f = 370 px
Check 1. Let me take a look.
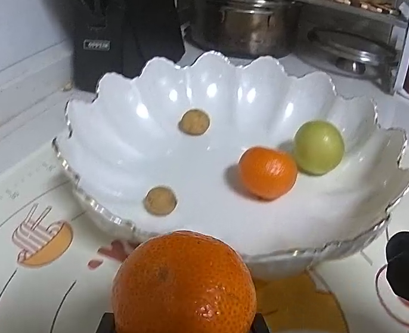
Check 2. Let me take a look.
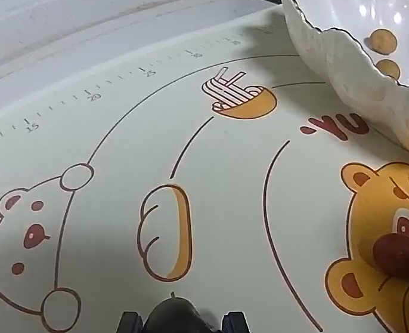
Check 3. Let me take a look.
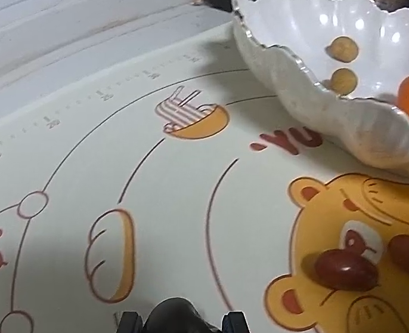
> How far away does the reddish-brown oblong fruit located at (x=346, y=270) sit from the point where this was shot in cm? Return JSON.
{"answer_cm": 15.6}
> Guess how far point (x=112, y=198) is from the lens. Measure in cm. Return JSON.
{"answer_cm": 20.1}
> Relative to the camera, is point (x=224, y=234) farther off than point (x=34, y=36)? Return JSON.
{"answer": false}
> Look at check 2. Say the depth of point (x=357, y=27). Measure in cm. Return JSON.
{"answer_cm": 33.3}
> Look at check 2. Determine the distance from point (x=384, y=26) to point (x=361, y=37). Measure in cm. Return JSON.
{"answer_cm": 3.8}
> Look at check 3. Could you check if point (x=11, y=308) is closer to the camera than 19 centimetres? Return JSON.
{"answer": true}
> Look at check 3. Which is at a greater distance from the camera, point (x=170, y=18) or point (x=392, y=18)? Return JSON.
{"answer": "point (x=170, y=18)"}
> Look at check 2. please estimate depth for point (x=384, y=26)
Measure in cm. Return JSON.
{"answer_cm": 33.9}
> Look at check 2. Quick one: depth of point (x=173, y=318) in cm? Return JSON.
{"answer_cm": 10.1}
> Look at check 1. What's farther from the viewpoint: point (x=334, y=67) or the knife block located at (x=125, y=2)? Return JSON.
{"answer": "point (x=334, y=67)"}
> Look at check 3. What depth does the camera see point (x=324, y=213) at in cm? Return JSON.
{"answer_cm": 20.1}
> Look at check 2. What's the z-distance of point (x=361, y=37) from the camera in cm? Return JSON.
{"answer_cm": 33.4}
